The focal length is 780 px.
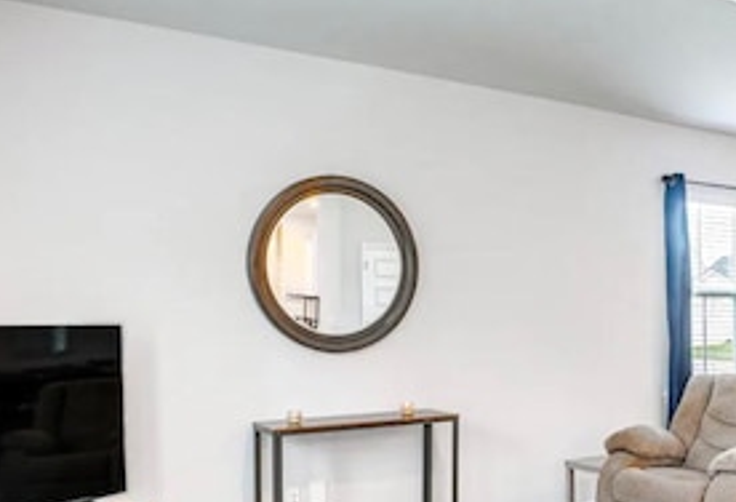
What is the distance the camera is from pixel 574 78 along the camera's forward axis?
171 inches

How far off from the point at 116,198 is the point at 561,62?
2.25 meters

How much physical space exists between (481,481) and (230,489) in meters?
1.40

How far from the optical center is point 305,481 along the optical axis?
4028 mm

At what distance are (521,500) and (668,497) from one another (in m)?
1.16

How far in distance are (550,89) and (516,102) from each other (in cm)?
23

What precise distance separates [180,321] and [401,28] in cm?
171

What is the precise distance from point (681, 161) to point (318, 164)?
8.59 feet

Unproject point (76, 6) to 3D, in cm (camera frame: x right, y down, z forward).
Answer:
(-119, -102, 383)

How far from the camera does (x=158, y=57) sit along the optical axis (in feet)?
13.1

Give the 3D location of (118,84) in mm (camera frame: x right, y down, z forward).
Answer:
(-1062, -724, 3930)

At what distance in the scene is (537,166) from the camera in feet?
15.6

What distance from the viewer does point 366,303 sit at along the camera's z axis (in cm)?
425

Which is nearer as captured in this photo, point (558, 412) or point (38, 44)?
point (38, 44)

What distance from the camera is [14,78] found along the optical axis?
3.77 meters

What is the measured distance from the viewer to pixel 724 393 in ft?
13.2

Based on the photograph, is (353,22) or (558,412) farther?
(558,412)

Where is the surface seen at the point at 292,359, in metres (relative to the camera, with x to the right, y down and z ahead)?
(-0.35, 0.56, 4.10)

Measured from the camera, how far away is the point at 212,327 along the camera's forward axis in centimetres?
397

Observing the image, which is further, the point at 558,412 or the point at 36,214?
the point at 558,412

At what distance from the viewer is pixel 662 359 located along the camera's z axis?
5053mm
